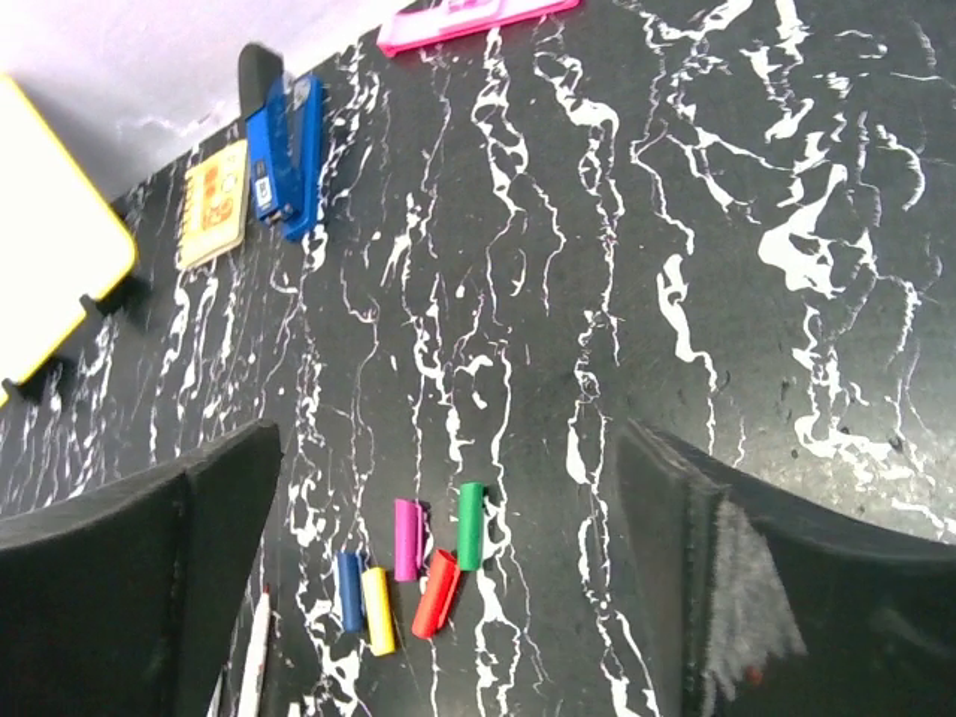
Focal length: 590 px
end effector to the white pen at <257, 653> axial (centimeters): 0.8
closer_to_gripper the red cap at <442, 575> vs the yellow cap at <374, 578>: red cap
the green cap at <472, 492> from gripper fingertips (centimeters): 14.9
